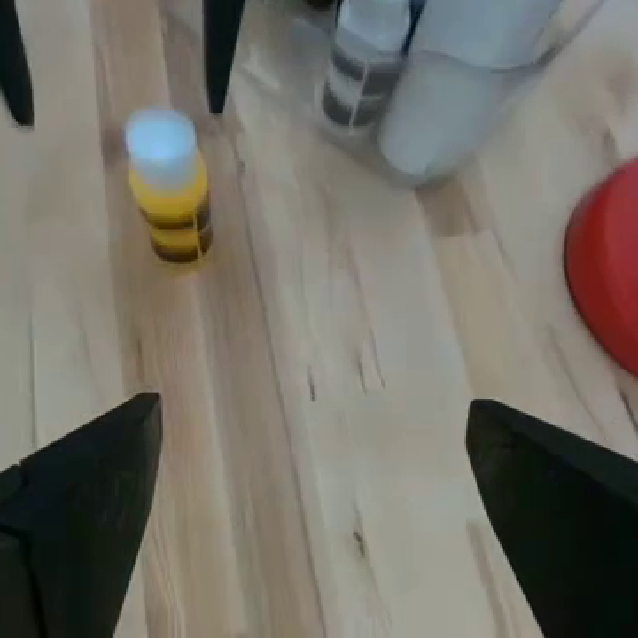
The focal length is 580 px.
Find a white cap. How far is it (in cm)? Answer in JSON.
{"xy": [160, 130], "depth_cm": 22.1}
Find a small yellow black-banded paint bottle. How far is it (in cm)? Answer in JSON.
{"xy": [167, 165], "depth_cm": 22.1}
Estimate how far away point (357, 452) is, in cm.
28.4
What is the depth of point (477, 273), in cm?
31.8
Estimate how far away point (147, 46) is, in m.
0.36
